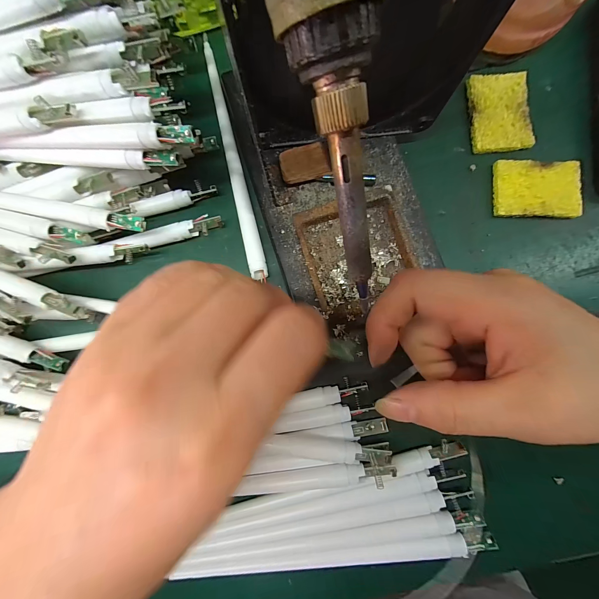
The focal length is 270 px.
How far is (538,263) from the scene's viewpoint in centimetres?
18.7

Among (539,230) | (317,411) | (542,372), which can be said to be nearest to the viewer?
(542,372)

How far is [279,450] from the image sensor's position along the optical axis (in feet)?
0.521

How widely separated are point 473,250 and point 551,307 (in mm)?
95

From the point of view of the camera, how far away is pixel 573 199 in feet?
0.604

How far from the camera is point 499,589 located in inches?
8.30

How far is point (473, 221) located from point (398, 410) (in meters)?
0.150

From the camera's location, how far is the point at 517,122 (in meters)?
0.190

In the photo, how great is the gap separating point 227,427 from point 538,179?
245 mm

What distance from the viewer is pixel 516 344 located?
0.106m

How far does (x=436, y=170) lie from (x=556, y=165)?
0.256 ft

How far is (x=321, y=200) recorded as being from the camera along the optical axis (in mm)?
181

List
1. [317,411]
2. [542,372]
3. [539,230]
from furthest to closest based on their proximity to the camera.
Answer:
[539,230], [317,411], [542,372]

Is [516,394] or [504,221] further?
[504,221]

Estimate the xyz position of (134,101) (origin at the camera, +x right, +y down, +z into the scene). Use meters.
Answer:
(-0.085, -0.102, 0.140)

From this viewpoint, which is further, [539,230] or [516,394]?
[539,230]

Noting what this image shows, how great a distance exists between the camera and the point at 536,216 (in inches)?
7.38

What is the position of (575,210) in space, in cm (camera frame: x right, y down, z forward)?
(18.6, -6.0, 18.3)

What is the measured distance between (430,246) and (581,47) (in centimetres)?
19.7

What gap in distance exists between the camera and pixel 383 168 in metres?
0.183

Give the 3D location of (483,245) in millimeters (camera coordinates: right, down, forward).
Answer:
(128, -38, 189)

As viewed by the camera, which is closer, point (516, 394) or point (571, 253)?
point (516, 394)

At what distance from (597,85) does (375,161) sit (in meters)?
0.169
